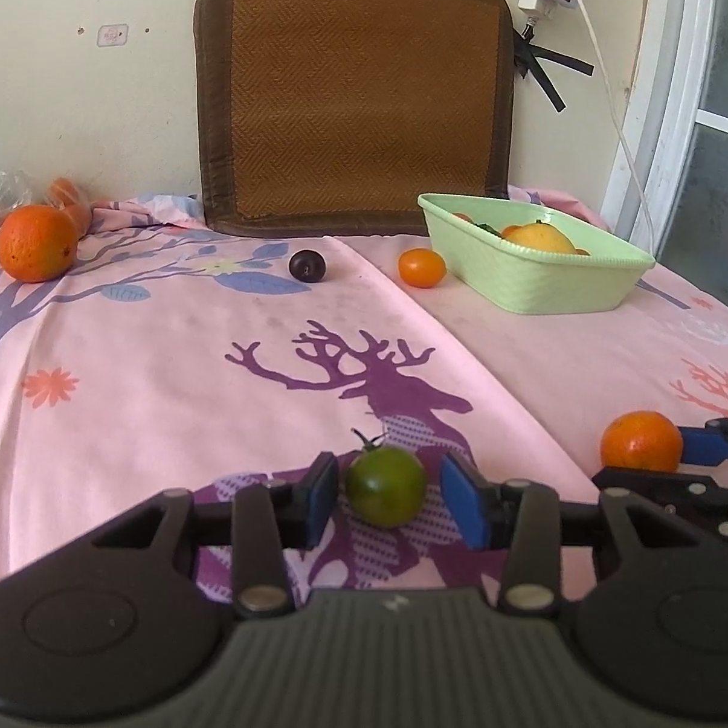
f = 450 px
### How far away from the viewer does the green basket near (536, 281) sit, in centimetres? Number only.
29.6

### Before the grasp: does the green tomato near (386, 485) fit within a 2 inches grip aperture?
yes

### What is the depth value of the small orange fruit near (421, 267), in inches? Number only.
12.8

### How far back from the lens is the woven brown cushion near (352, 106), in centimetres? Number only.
45.1

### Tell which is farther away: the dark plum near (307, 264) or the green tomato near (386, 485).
dark plum

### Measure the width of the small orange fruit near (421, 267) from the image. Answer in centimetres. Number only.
3.7

